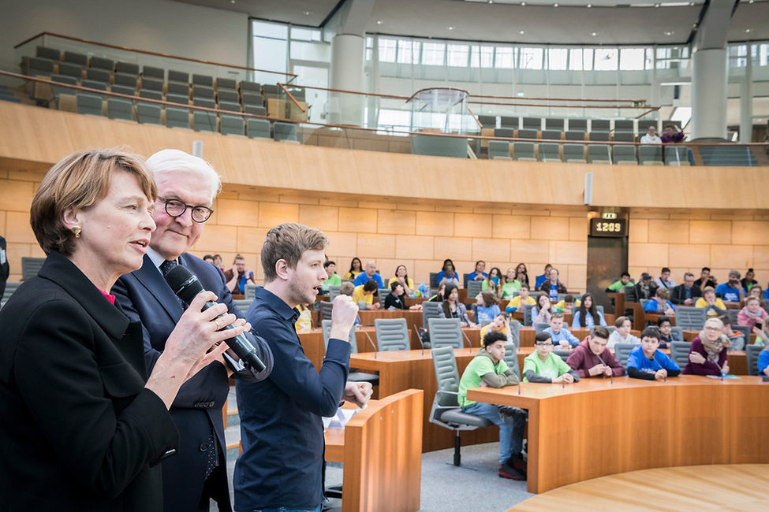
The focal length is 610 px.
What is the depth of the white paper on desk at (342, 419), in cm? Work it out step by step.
Edge pixels: (324, 427), (361, 408)
Physical size ≈ 20.4 cm
Apparent size = sqrt((361 - 324)^2 + (427 - 408)^2) = 42 px
Depth = focal length * physical size / apparent size = 610 * 20.4 / 42 = 296.3 cm
